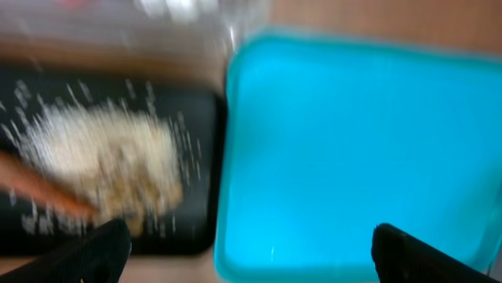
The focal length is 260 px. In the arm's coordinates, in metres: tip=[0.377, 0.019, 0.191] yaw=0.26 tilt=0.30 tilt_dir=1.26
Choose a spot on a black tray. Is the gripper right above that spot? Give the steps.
Black tray: at (182, 234)
Where the gripper would land: (222, 137)
Gap right in the image ≈ -0.050 m
Gap up in the image ≈ -0.117 m
Image right, in the arm's axes = (cos(yaw), sin(yaw)) = (cos(0.26), sin(0.26)) = (0.966, 0.257)
Image up, in the arm's axes = (-sin(yaw), cos(yaw)) = (-0.257, 0.966)
Move = gap right × image right + gap up × image up = -0.050 × (0.966, 0.257) + (-0.117) × (-0.257, 0.966) = (-0.018, -0.126) m
New position = tip + move = (0.377, 0.019) + (-0.018, -0.126) = (0.359, -0.107) m
Length of the move = √((-0.018)² + (-0.126)²) = 0.127 m
Lined up (within 0.02 m)? 0.127 ≥ 0.02, so no
